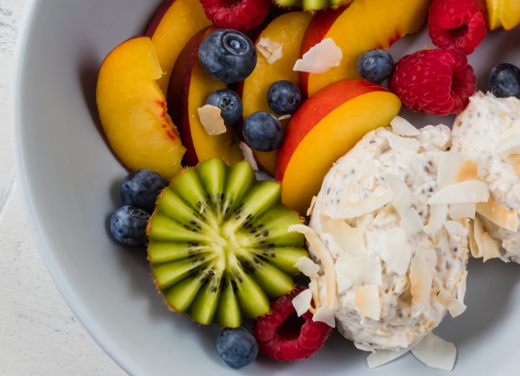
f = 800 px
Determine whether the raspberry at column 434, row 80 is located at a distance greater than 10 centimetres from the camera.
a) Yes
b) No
a) Yes
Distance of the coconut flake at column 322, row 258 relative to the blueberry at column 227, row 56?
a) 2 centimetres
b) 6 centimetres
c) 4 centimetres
b) 6 centimetres
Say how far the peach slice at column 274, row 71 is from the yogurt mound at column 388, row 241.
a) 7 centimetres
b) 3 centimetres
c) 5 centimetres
a) 7 centimetres
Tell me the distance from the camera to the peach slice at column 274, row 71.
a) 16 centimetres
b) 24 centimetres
b) 24 centimetres
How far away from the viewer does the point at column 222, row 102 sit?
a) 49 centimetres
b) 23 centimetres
b) 23 centimetres
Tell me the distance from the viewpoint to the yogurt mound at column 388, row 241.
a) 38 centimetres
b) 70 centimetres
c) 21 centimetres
c) 21 centimetres
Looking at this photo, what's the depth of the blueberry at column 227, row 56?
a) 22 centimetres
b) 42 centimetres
a) 22 centimetres
